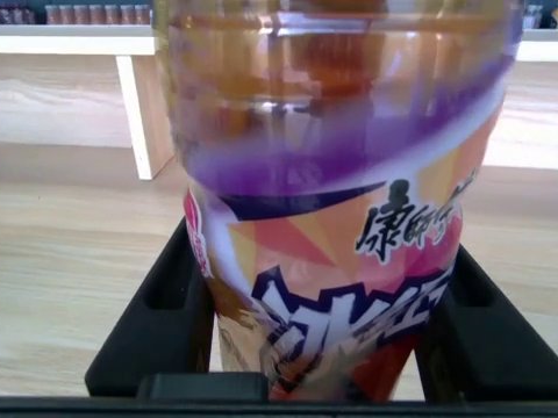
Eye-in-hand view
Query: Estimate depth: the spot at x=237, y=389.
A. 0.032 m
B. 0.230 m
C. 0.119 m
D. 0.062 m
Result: D.
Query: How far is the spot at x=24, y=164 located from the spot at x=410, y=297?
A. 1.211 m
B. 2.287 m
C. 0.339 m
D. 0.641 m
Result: D.
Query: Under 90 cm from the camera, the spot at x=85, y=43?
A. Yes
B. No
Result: A.
